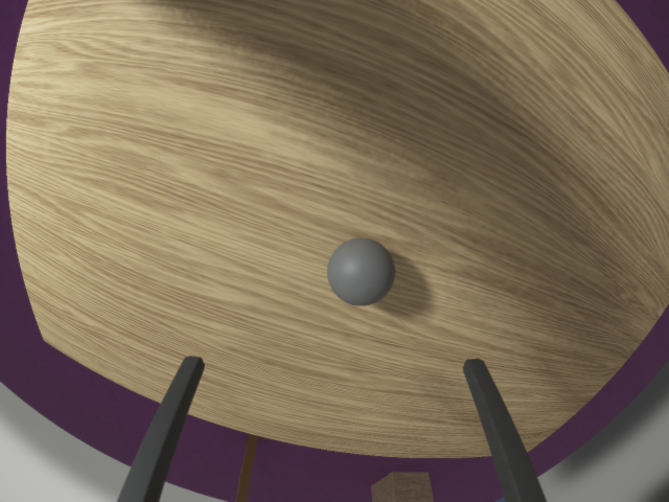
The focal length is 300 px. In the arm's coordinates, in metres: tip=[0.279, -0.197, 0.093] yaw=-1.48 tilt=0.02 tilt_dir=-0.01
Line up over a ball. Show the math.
Ball: pixel (361, 272)
Going straight down, the gripper lands at: (334, 256)
Gap right in the image ≈ 0.014 m
Gap up in the image ≈ -0.002 m
Image right, in the arm's axes = (cos(yaw), sin(yaw)) = (cos(-1.48), sin(-1.48)) = (0.091, -0.996)
Image up, in the arm's axes = (-sin(yaw), cos(yaw)) = (0.996, 0.091)
Move = gap right × image right + gap up × image up = 0.014 × (0.091, -0.996) + (-0.002) × (0.996, 0.091) = (-0.001, -0.014) m
Target = tip + move = (0.279, -0.197) + (-0.001, -0.014) = (0.278, -0.211) m
Distance to move = √((-0.001)² + (-0.014)²) = 0.014 m
Lined up before moving (within 0.02 m)? 0.014 < 0.02, so yes
